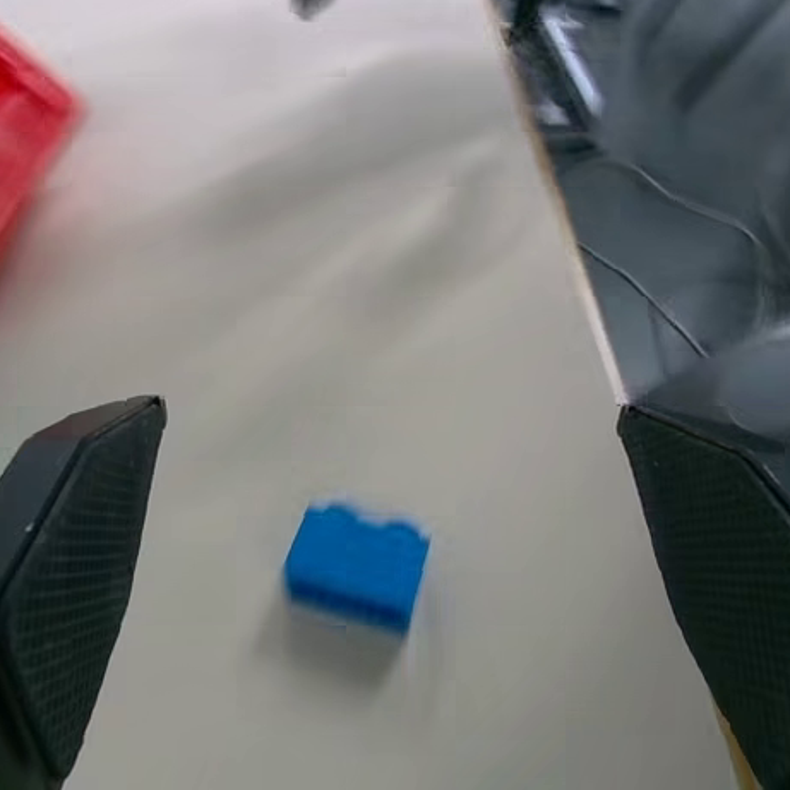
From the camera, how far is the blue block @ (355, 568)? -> About 16.2 centimetres.
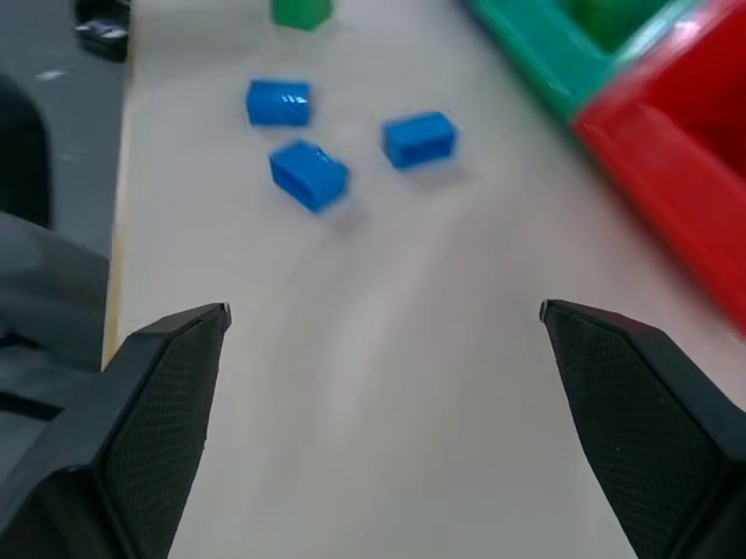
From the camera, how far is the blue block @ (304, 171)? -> About 20.3 centimetres.
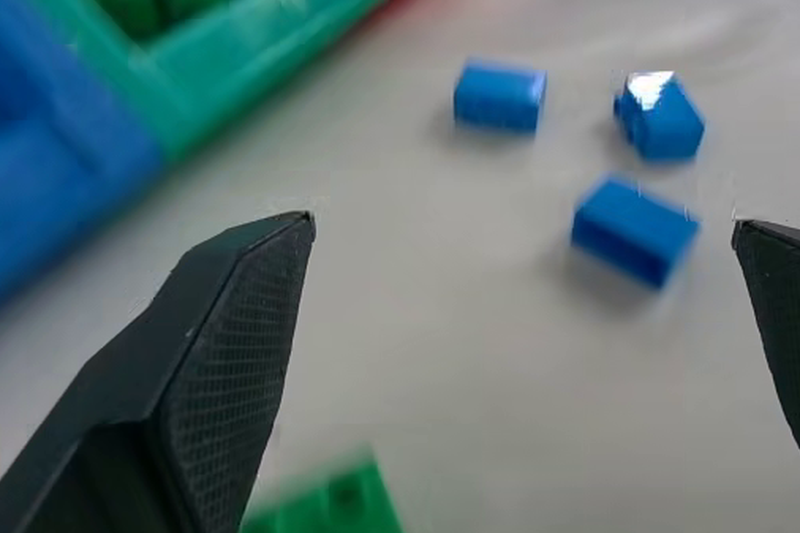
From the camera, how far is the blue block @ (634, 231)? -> About 17.5 centimetres.
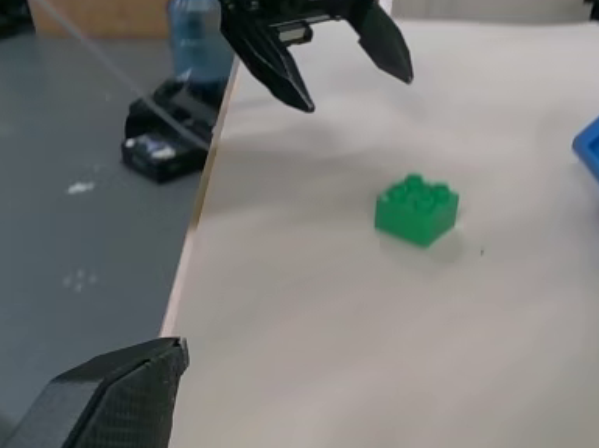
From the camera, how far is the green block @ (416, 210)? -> About 30.5 centimetres.
